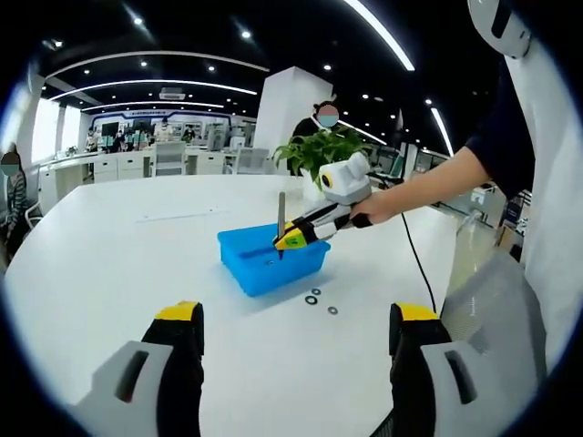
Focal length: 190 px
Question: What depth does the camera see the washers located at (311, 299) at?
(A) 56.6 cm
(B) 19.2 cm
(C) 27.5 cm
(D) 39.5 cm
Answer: C

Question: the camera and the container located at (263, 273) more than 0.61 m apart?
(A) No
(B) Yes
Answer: A

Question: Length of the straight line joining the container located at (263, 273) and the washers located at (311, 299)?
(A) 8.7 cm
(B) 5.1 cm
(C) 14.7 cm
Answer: A

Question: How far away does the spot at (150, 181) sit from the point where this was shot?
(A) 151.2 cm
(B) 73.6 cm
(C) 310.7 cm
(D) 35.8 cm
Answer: B

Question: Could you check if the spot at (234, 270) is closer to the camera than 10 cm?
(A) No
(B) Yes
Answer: A

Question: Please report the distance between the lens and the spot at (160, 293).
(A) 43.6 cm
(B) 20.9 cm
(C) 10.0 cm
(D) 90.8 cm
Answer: B

